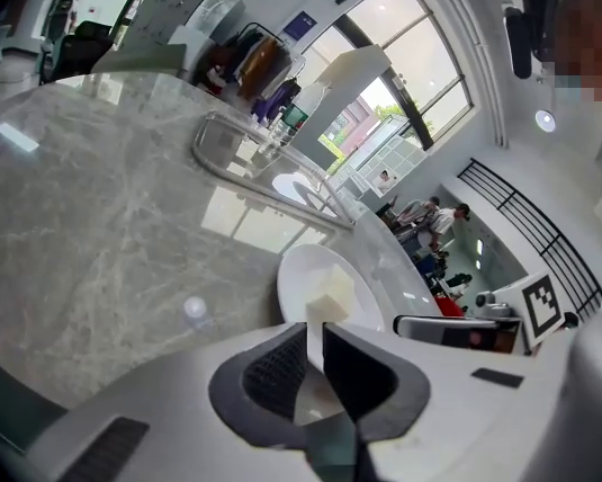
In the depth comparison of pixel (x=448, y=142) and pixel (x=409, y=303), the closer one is pixel (x=409, y=303).
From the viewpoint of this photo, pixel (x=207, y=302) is 0.10 metres away.
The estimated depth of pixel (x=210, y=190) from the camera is 0.16 metres.
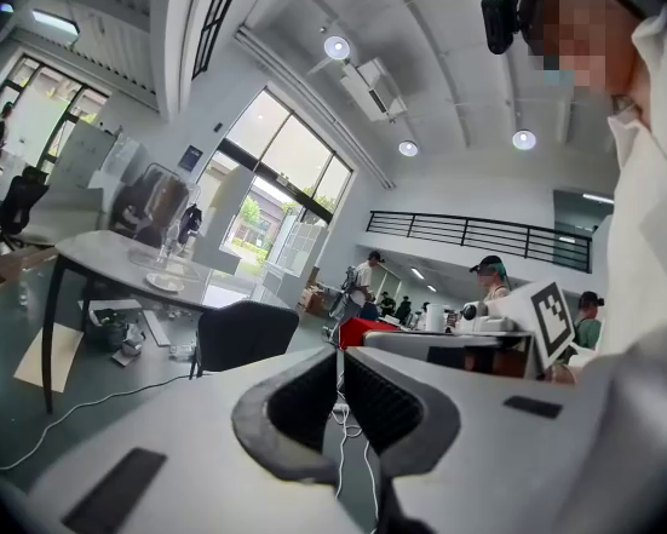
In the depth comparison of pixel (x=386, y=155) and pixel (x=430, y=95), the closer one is pixel (x=430, y=95).
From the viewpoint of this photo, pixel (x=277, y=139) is 3.83 metres away.
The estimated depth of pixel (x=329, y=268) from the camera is 5.43 metres.
